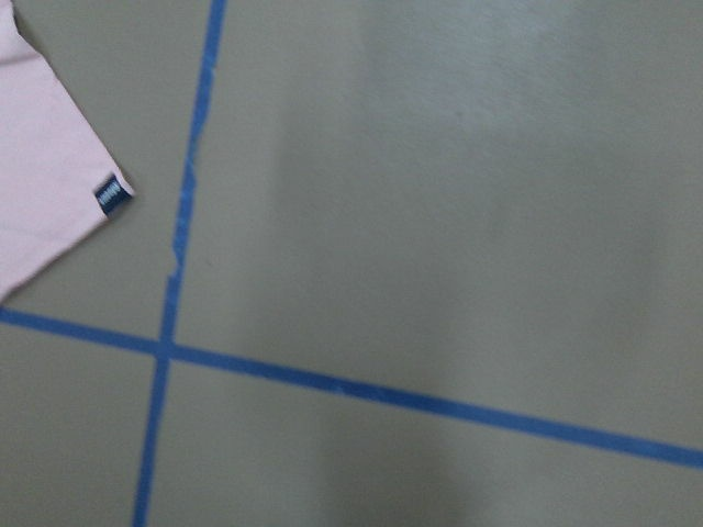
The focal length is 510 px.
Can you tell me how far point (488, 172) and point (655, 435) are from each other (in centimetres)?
17.3

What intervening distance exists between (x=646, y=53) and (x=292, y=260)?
0.235 meters

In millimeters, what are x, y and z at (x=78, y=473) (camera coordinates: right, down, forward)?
(-178, 138, 329)

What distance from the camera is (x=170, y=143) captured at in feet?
1.064

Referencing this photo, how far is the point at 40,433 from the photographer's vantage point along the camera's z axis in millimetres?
334

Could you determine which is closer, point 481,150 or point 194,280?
point 481,150

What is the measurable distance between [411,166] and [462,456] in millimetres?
173

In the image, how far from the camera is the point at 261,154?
0.315m

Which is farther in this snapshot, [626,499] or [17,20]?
[17,20]

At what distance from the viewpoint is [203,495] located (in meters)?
0.317

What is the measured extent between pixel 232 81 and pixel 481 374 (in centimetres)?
23.5

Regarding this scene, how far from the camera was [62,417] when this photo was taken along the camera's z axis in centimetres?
33.1

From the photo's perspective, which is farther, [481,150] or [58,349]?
[58,349]

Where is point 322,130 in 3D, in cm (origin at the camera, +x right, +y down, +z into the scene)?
(-1.9, -8.1, 31.0)

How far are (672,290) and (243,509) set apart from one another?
28.3 centimetres

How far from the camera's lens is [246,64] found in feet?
1.044

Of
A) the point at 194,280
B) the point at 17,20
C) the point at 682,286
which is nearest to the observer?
the point at 682,286

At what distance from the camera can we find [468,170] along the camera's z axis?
29.7 centimetres

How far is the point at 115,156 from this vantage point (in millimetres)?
330

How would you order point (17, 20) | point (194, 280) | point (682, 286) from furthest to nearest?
point (17, 20) → point (194, 280) → point (682, 286)

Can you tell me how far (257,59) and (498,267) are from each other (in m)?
0.195

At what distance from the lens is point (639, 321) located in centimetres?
28.3

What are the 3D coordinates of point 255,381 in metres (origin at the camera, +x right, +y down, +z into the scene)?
(-0.060, 0.074, 0.313)
